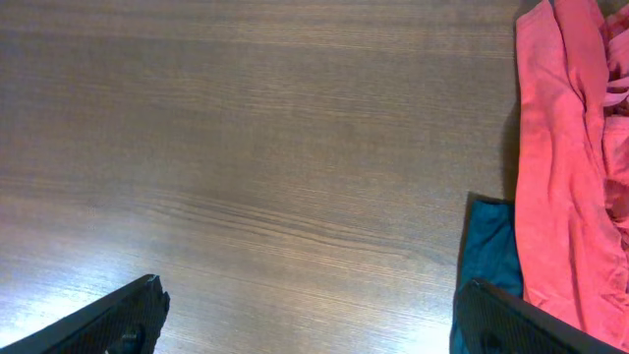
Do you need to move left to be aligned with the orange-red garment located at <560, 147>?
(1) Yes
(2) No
2
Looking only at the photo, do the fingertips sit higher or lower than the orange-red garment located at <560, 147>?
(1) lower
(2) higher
1
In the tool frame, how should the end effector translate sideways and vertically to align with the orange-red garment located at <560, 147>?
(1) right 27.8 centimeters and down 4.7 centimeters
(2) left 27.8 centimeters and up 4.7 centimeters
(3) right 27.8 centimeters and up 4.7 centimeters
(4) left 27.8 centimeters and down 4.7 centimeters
1
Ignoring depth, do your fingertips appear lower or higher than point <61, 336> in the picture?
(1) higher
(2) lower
1
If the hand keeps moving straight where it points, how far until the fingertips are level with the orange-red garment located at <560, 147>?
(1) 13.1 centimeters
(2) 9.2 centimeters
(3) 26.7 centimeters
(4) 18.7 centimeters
3
